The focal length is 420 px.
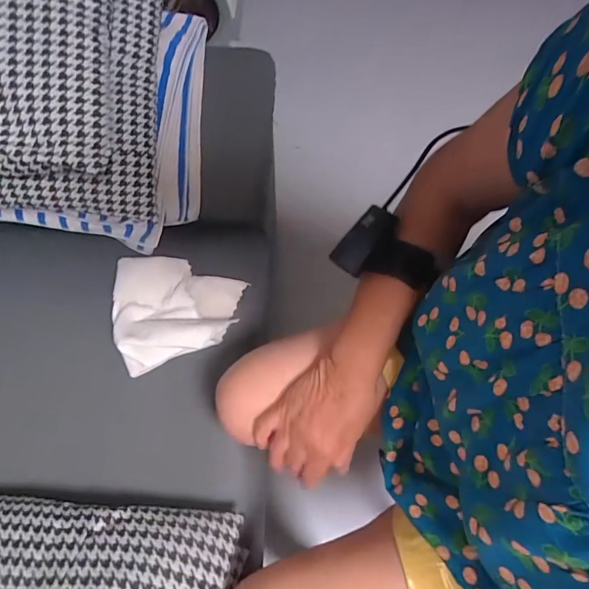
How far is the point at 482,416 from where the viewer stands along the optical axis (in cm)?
31.5

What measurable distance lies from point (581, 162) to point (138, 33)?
511 mm

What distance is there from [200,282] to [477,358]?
0.385m

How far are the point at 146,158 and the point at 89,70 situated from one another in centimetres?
10.6

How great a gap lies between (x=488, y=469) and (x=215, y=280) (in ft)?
1.324

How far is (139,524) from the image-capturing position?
442mm

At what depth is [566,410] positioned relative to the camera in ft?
0.787

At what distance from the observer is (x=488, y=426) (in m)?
0.311

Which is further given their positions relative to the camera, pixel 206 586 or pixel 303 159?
pixel 303 159

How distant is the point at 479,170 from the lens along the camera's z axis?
1.189 ft

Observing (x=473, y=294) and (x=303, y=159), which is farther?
(x=303, y=159)

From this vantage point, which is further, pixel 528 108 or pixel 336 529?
pixel 336 529

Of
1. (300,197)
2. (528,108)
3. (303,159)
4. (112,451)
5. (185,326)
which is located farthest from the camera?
(300,197)

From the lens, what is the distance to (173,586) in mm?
395

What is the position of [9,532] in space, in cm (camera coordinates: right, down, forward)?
(-29.6, 24.7, 43.5)

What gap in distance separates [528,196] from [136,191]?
427 mm

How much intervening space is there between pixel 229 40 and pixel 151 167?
0.771 meters

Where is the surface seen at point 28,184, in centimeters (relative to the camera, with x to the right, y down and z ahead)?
(-31.4, -13.0, 49.4)

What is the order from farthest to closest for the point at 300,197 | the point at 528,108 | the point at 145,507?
1. the point at 300,197
2. the point at 145,507
3. the point at 528,108

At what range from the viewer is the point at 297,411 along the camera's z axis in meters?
0.406

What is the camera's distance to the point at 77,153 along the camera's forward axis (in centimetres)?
44.2

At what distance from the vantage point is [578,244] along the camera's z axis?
226 millimetres

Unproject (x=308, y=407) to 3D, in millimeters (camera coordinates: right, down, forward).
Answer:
(13, 107, 397)
